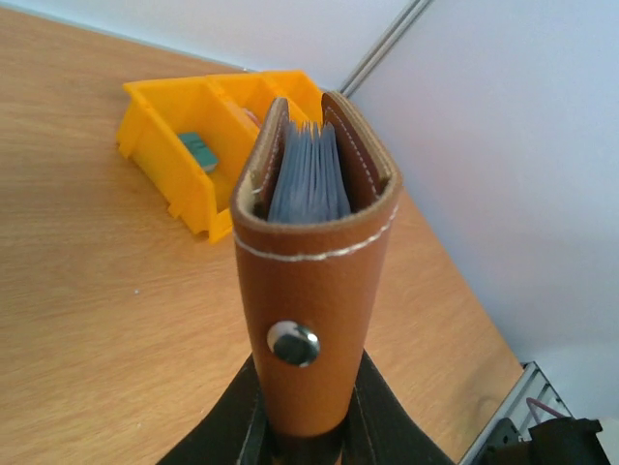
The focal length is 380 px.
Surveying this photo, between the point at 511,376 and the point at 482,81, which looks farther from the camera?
the point at 482,81

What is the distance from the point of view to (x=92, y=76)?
18.37 inches

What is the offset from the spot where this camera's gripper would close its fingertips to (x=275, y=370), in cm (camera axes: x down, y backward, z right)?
(-1.3, 4.0, -0.5)

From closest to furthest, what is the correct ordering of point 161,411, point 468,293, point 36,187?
point 161,411 → point 36,187 → point 468,293

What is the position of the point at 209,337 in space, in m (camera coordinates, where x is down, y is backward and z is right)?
(0.104, -0.364, -0.094)

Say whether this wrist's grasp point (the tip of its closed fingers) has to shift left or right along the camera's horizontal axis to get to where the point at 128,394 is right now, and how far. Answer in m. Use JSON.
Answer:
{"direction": "left", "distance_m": 0.141}

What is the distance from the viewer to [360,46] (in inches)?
33.16

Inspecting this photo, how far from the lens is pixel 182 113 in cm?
47.1

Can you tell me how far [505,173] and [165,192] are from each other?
0.614 meters

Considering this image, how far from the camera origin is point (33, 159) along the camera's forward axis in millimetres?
360

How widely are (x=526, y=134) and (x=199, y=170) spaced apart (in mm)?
607

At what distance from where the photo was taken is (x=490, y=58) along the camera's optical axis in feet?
2.347

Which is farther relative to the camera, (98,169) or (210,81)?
(210,81)

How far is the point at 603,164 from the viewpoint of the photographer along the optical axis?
2.019 feet

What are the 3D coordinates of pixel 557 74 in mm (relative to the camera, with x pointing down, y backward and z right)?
(-268, -647, 433)

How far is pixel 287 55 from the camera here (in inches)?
30.12

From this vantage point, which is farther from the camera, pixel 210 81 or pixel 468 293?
pixel 468 293

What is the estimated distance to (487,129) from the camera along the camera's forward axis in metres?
0.729

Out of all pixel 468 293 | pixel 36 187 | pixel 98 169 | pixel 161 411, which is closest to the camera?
pixel 161 411

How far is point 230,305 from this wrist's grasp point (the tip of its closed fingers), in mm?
316

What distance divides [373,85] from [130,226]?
69.9cm

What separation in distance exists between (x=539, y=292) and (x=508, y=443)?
0.289 metres

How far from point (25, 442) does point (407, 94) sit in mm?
840

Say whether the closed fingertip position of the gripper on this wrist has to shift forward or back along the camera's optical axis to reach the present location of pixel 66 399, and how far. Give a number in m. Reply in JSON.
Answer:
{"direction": "forward", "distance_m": 0.176}

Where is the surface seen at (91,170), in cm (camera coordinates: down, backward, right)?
(-6.1, -39.0, -22.3)

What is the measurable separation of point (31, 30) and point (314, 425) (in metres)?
0.578

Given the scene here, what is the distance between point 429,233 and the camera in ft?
2.538
